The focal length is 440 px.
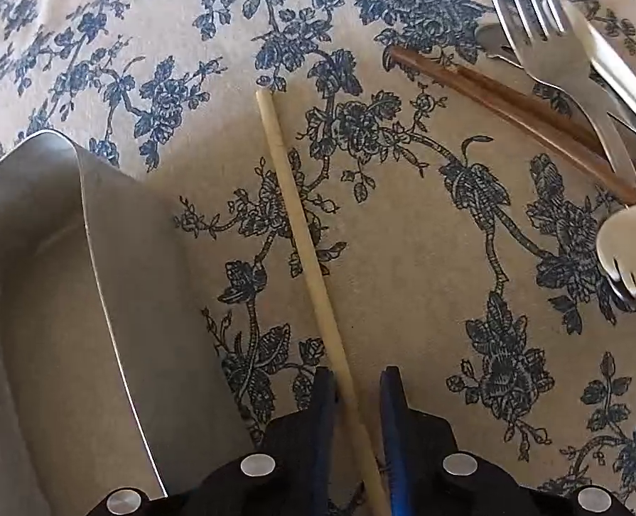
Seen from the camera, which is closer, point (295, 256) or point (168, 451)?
point (168, 451)

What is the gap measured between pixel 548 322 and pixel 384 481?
0.070 m

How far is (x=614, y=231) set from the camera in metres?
0.099

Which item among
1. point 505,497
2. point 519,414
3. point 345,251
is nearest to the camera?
point 505,497

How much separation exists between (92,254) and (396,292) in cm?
8.7

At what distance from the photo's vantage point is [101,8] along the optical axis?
0.204 metres

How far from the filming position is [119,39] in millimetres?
192

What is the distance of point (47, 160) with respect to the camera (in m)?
0.123

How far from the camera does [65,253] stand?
16.2cm

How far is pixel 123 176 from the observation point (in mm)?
133

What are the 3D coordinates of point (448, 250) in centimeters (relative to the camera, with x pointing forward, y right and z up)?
(13.1, 4.0, 0.3)

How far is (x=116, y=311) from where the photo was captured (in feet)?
0.312

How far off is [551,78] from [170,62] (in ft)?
0.518

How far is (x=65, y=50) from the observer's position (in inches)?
8.02

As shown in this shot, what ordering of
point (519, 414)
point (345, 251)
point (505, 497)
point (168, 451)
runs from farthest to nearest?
1. point (345, 251)
2. point (519, 414)
3. point (168, 451)
4. point (505, 497)

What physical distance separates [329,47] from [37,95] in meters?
0.172

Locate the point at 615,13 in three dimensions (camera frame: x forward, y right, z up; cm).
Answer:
(13.4, 12.5, 10.9)

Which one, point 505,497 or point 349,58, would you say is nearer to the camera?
point 505,497

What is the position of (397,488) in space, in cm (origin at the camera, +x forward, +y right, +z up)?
(7.5, 1.5, -4.4)

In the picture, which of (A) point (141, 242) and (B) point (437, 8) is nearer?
(A) point (141, 242)

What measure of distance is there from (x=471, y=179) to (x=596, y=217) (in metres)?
0.044

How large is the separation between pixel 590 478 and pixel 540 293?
63 millimetres

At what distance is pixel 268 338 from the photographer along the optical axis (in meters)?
0.138
